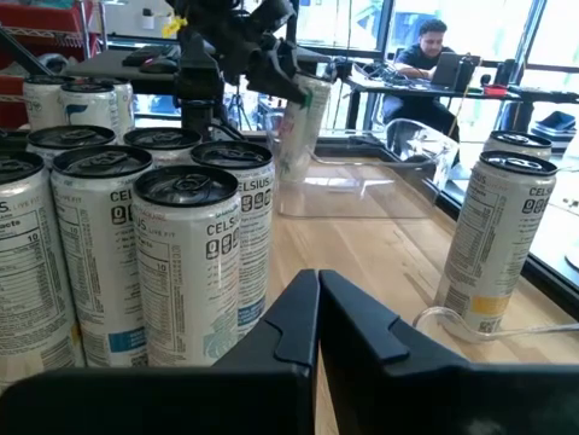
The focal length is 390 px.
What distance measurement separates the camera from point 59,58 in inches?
86.94

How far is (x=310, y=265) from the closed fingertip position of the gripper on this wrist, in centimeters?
32.0

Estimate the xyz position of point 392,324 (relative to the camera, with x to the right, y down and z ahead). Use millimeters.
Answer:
(19, 20, 72)

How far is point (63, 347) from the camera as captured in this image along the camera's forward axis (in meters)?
0.241

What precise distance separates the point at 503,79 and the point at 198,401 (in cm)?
342.4

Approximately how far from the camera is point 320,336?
90mm

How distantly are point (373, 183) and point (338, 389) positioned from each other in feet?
1.998

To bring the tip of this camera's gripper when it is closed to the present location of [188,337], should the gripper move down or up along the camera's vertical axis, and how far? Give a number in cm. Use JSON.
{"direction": "down", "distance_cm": 4.8}

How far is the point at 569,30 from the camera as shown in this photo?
3.894m

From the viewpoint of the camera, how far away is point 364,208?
572mm

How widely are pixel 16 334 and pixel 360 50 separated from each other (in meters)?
3.778

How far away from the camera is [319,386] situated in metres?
0.286

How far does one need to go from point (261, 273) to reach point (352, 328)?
0.690 ft

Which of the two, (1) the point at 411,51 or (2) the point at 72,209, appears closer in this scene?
(2) the point at 72,209

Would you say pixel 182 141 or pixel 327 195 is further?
pixel 327 195

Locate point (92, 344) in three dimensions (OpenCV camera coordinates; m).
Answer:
(-0.128, 0.082, 0.251)

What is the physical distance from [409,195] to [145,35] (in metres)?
2.917

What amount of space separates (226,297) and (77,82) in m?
0.355

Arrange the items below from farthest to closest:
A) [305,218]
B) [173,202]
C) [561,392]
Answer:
[305,218] → [173,202] → [561,392]

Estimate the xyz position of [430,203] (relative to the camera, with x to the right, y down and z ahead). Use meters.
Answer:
(0.219, -0.022, 0.610)

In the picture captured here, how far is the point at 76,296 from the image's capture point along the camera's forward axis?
0.236 meters

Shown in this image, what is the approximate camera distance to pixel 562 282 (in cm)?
40.8

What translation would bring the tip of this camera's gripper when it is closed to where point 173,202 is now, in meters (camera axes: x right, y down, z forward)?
(-0.065, -0.026, 0.076)

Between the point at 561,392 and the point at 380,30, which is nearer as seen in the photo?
the point at 561,392

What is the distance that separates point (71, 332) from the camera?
0.245 m

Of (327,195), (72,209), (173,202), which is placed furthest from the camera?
(327,195)

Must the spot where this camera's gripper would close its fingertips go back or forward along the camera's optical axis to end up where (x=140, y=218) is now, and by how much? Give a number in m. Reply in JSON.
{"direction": "forward", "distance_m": 0.083}
